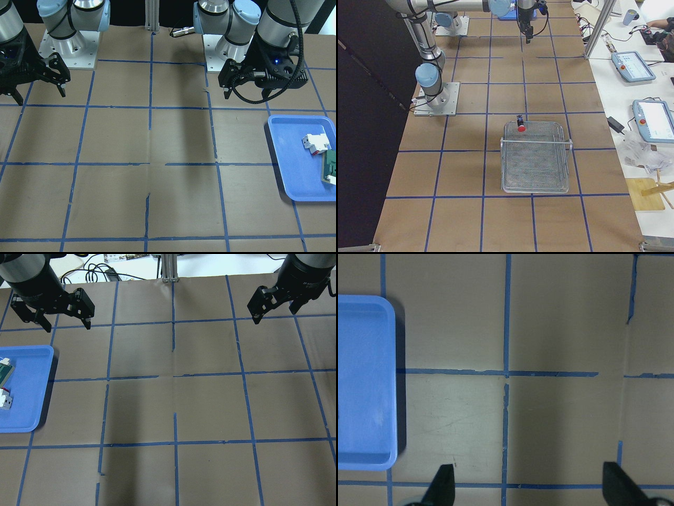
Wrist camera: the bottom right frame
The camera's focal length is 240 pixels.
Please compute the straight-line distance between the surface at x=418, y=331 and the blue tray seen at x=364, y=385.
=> Roughly 0.152 meters.
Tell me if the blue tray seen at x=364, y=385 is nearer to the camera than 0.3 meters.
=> No.
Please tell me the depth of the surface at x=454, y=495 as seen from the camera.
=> The depth is 0.147 meters.
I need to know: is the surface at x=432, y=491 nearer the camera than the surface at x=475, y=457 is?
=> Yes.
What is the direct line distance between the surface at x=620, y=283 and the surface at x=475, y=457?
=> I get 0.451 meters.
